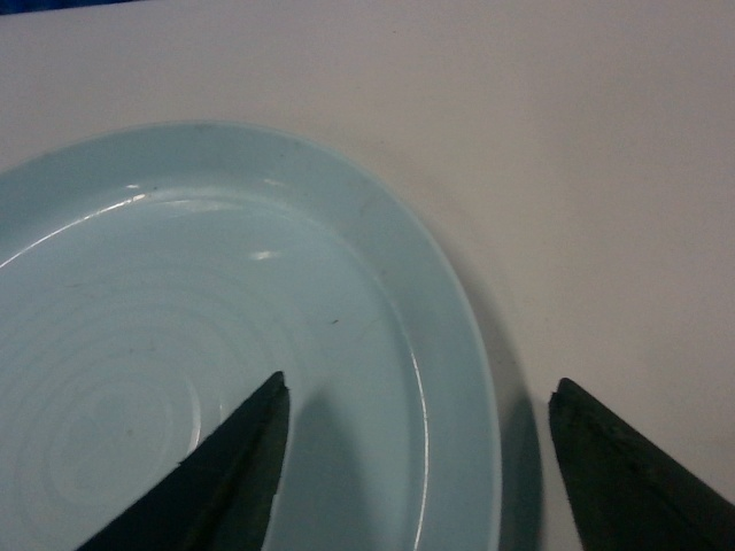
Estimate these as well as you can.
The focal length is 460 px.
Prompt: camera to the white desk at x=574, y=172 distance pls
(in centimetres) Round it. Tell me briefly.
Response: The camera is separated from the white desk at x=574, y=172 by 14 centimetres.

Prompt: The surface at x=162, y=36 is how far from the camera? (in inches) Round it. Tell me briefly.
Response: From the lens, the surface at x=162, y=36 is about 8 inches away.

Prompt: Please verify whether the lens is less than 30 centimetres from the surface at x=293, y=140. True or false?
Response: true

